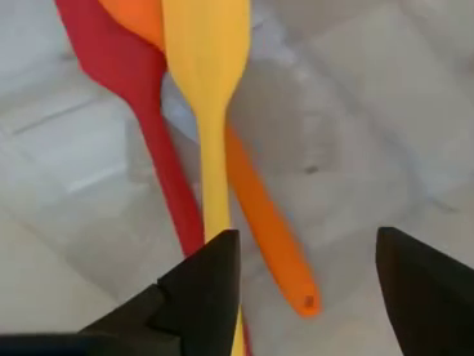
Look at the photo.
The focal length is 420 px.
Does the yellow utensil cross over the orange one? Yes, the yellow utensil lies across the orange one.
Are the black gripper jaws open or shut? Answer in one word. Open
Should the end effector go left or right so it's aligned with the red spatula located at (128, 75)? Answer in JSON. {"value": "left"}
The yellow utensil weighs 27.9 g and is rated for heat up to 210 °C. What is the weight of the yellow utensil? 27.9 g
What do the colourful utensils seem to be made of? They seem to be made of plastic or silicone.
